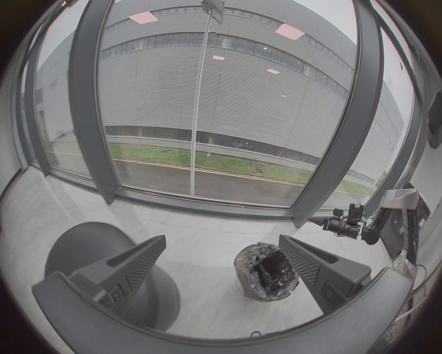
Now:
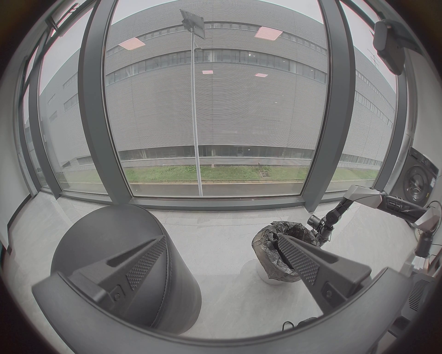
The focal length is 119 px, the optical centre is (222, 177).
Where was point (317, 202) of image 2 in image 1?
[307, 219]
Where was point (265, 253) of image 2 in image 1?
[245, 275]
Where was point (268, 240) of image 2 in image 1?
[249, 264]
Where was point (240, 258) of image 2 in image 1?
[221, 267]
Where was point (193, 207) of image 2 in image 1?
[181, 207]
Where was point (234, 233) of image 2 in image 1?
[218, 240]
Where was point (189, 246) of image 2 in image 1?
[172, 248]
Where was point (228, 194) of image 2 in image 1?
[218, 198]
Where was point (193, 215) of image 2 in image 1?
[180, 215]
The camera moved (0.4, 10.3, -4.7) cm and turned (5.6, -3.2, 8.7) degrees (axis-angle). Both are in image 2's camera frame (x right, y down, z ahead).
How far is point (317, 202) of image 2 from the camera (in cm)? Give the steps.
Same point in image 1: (307, 219)
Lens distortion: too large to triangulate
Estimated depth ≈ 73.5 cm
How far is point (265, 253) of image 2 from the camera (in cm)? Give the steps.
Same point in image 1: (245, 275)
Lens distortion: too large to triangulate
Estimated depth ≈ 34.6 cm
